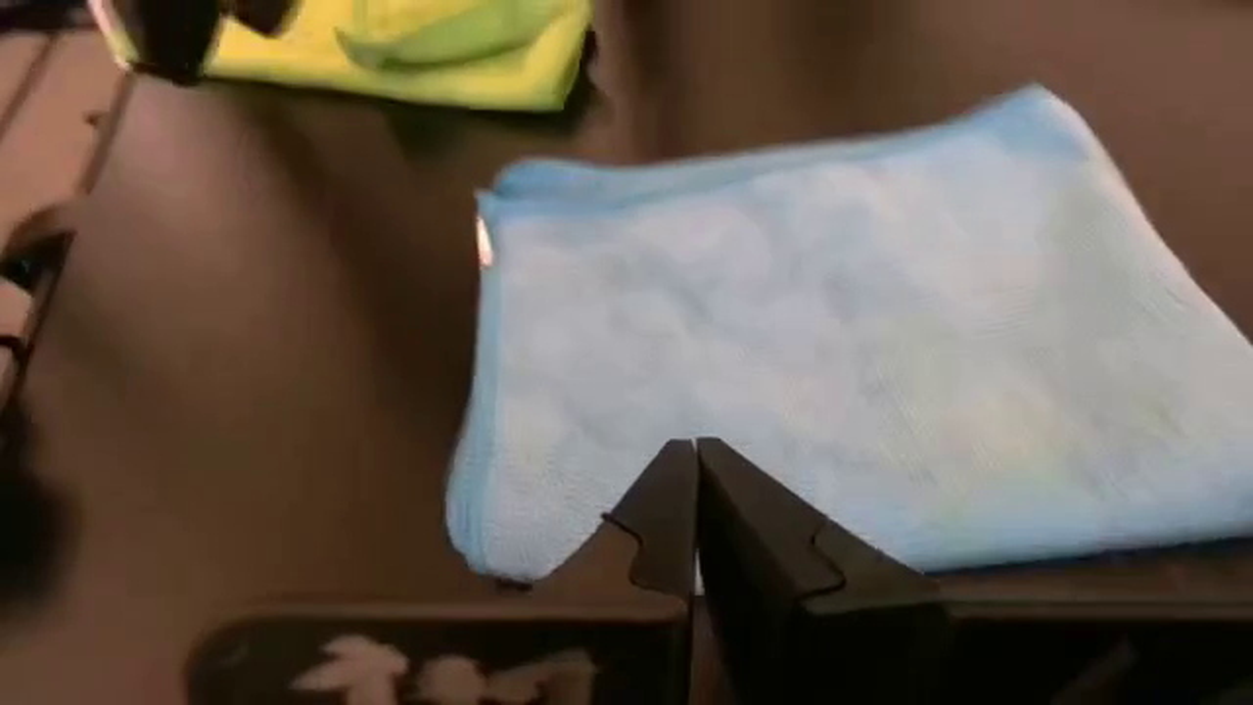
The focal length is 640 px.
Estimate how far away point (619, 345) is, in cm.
19.9
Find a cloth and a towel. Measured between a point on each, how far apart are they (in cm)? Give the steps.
Cloth: at (455, 51), depth ≈ 28.0 cm
Towel: at (897, 306), depth ≈ 18.9 cm
Offset in the image plane ≈ 19.7 cm
Depth offset = 28.0 - 18.9 = 9.1 cm
Total distance = √(offset in the image plane² + depth offset²) = √(19.7² + 9.1²) = 21.7 cm
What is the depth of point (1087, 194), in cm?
19.5
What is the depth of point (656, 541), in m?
0.07
